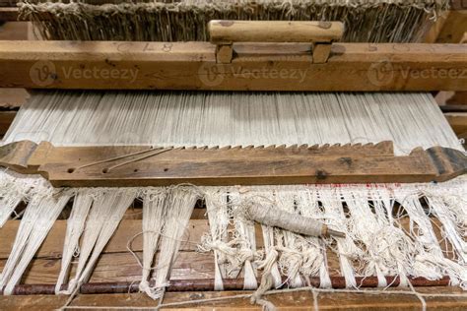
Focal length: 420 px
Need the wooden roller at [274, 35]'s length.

18.0 cm

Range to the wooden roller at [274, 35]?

56.3 cm

